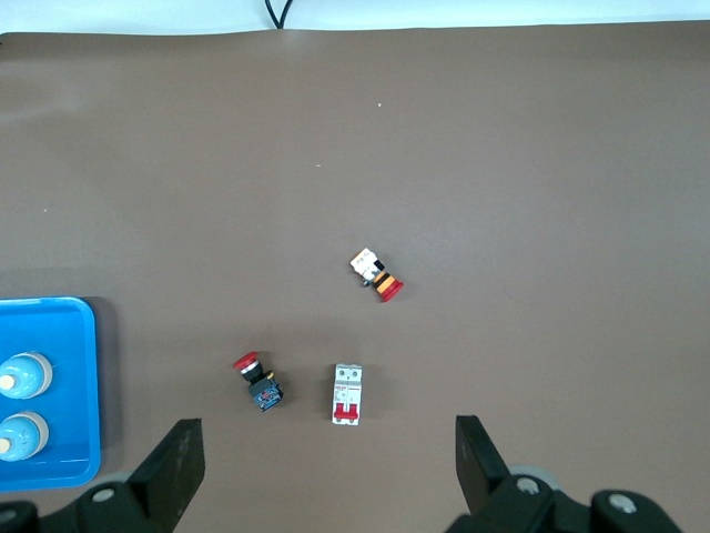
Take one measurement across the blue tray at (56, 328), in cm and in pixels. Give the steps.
Real span ≈ 26.1 cm
Edge pixels: (50, 298), (50, 488)
Span in pixels = 488 - 298 = 190 px
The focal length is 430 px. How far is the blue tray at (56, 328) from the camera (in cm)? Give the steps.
Distance = focal length * real span / span in pixels = 430 * 26.1 / 190 = 59.1 cm
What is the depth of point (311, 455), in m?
0.62
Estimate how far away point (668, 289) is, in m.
0.63
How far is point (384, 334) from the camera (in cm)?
62.7
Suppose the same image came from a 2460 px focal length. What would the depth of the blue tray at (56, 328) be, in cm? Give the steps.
Distance = focal length * real span / span in pixels = 2460 * 26.1 / 190 = 337.9 cm
